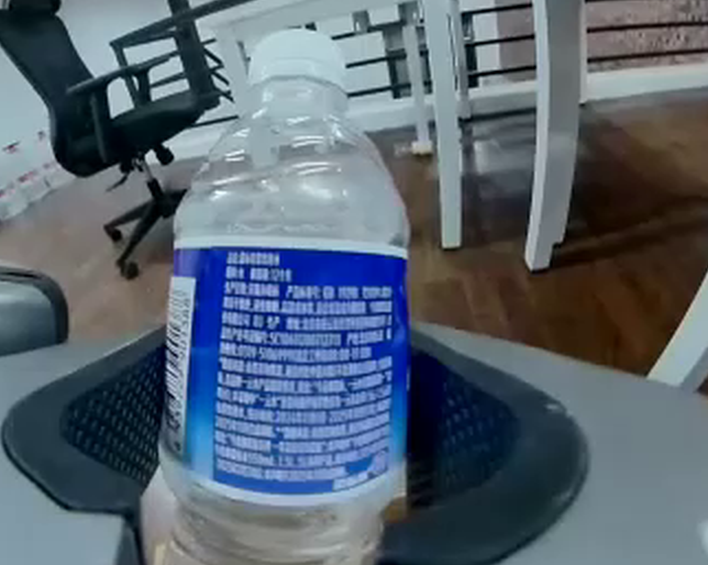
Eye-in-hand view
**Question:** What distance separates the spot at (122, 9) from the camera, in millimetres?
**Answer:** about 2265 millimetres

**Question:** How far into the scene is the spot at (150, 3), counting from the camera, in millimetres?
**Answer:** about 2612 millimetres

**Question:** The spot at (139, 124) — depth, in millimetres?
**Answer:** about 814 millimetres

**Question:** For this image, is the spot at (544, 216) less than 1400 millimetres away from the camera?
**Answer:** yes

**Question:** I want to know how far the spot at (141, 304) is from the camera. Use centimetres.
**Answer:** about 100.2 centimetres

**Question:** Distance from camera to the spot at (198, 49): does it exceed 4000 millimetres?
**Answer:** no

